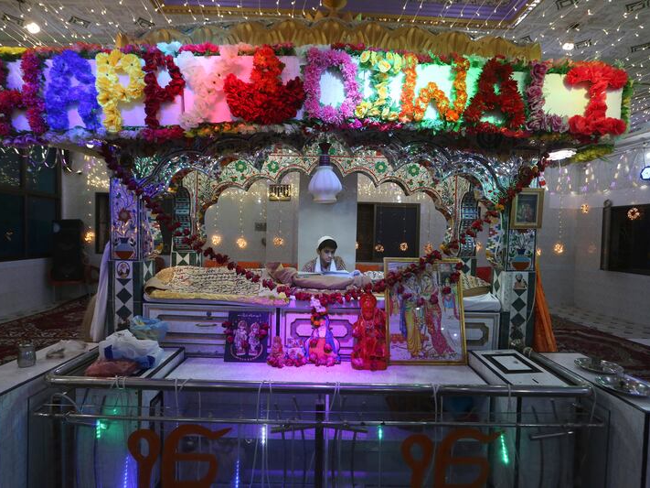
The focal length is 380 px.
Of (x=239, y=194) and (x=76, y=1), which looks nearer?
(x=76, y=1)

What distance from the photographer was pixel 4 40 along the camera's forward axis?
526 centimetres

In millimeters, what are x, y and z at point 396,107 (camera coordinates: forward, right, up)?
(3128, 588, 1124)

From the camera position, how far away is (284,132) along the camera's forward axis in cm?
323

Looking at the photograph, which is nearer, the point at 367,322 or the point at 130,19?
the point at 367,322

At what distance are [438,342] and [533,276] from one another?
120 centimetres

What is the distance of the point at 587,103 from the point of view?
128 inches

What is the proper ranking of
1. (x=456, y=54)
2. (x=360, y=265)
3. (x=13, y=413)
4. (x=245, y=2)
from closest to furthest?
1. (x=13, y=413)
2. (x=456, y=54)
3. (x=245, y=2)
4. (x=360, y=265)

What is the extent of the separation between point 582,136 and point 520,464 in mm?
2713

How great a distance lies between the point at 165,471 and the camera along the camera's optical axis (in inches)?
102

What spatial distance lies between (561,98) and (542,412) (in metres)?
2.57

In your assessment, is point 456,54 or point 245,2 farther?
point 245,2

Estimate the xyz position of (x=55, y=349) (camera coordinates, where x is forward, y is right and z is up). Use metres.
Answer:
(3.26, -2.31, -0.90)

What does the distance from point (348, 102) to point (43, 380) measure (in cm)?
315

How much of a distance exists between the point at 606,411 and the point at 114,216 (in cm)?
442

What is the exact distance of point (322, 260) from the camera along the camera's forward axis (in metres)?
5.54

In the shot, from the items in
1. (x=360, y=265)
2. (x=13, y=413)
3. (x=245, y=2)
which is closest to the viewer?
(x=13, y=413)

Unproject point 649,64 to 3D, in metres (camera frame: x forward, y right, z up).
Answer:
(5.48, 4.69, 2.59)

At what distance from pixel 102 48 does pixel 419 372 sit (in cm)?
385

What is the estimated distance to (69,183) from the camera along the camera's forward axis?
33.3ft

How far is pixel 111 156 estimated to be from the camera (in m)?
3.45

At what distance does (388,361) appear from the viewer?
356 centimetres

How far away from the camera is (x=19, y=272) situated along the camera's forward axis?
8282mm
